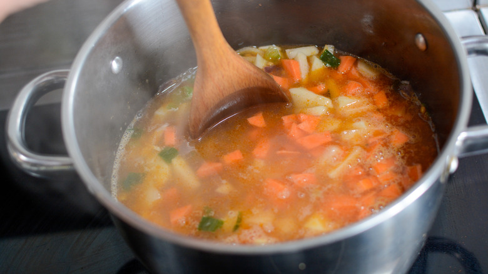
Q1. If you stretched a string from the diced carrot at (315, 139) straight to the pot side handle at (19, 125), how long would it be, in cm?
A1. 19.6

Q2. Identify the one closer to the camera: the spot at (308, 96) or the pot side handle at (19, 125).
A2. pot side handle at (19, 125)

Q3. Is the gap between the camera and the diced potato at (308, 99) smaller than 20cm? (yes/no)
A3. no

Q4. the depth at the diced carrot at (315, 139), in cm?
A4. 45.1

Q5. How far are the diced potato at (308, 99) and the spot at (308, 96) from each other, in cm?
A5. 0.2

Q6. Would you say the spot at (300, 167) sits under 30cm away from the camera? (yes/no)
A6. no

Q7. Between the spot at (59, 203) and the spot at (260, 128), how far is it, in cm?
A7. 15.3

